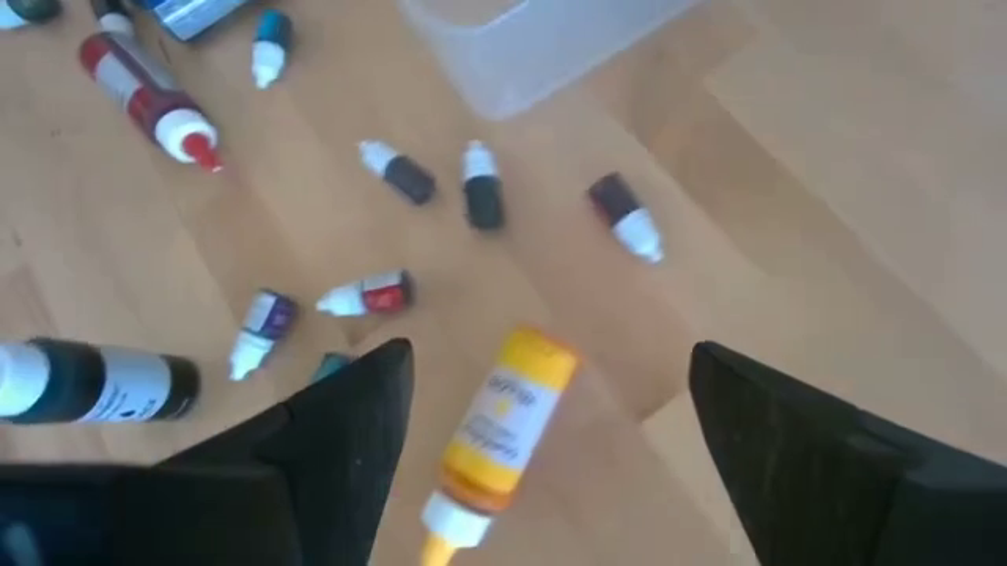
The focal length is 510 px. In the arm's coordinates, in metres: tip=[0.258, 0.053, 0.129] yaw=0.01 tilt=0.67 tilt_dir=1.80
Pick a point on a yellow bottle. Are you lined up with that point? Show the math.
Yellow bottle: at (501, 430)
Going straight down, the gripper lands at: (574, 406)
Error right in the image ~ -0.030 m
Error up in the image ~ -0.012 m
Image right, in the arm's axes = (cos(yaw), sin(yaw)) = (cos(0.01), sin(0.01)) = (1.000, 0.010)
Image up, in the arm's axes = (-sin(yaw), cos(yaw)) = (-0.010, 1.000)
Move = error right * image right + error up * image up = -0.030 * (1.000, 0.010) + (-0.012) * (-0.010, 1.000) = (-0.030, -0.012) m
Target = tip + move = (0.258, 0.053) + (-0.030, -0.012) = (0.228, 0.041) m
Distance to move = sqrt((-0.030)**2 + (-0.012)**2) = 0.032 m
Lined up (within 0.02 m)? 0.032 >= 0.02, so no
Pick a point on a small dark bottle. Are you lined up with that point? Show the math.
Small dark bottle: at (71, 382)
Going straight down, the gripper lands at: (574, 406)
Error right in the image ~ -0.198 m
Error up in the image ~ 0.005 m
Image right, in the arm's axes = (cos(yaw), sin(yaw)) = (cos(0.01), sin(0.01)) = (1.000, 0.010)
Image up, in the arm's axes = (-sin(yaw), cos(yaw)) = (-0.010, 1.000)
Move = error right * image right + error up * image up = -0.198 * (1.000, 0.010) + 0.005 * (-0.010, 1.000) = (-0.198, 0.003) m
Target = tip + move = (0.258, 0.053) + (-0.198, 0.003) = (0.060, 0.056) m
Distance to move = sqrt((-0.198)**2 + 0.003**2) = 0.198 m
Lined up (within 0.02 m)? 0.198 >= 0.02, so no
